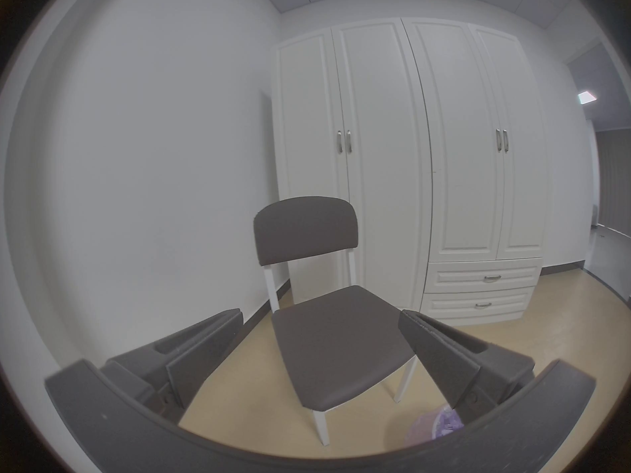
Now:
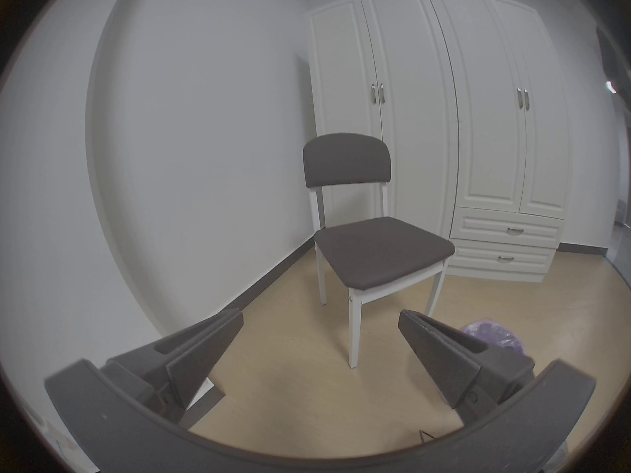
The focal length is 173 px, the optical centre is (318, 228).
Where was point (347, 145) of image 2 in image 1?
[307, 212]
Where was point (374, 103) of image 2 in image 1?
[340, 152]
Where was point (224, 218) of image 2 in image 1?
[174, 289]
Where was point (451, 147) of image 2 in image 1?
[424, 201]
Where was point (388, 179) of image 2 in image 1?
[355, 245]
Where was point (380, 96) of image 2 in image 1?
[347, 144]
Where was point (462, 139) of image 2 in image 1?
[436, 191]
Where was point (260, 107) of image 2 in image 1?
[215, 156]
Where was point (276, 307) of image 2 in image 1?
[240, 378]
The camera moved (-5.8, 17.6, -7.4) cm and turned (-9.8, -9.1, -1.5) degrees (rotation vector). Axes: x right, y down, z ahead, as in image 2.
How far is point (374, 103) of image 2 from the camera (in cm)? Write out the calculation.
Same point in image 1: (340, 152)
Lens distortion: too large to triangulate
Estimated depth ~ 77.5 cm
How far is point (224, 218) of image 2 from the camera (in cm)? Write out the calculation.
Same point in image 1: (174, 289)
Lens distortion: too large to triangulate
Estimated depth ~ 75.1 cm
